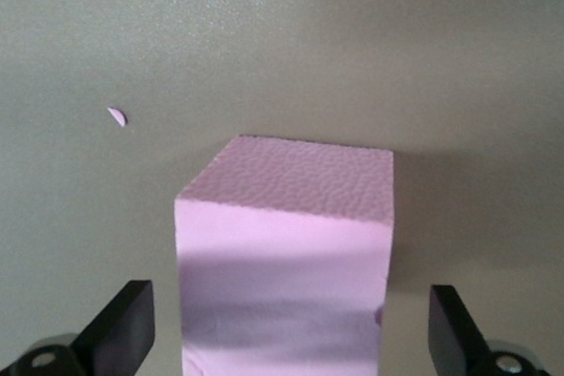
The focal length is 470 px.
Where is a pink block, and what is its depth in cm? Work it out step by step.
Position in the image: (284, 223)
Opposite edges: (178, 258), (385, 280)
Size in the image = sqrt((385 - 178)**2 + (280 - 258)**2) = 208 px
Actual size ~ 5.8 cm
Distance from the camera = focal length * actual size / size in the image = 470 * 5.8 / 208 = 13.1 cm
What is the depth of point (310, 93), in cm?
17.5
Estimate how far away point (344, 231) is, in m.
0.123
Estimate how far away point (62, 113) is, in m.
0.188
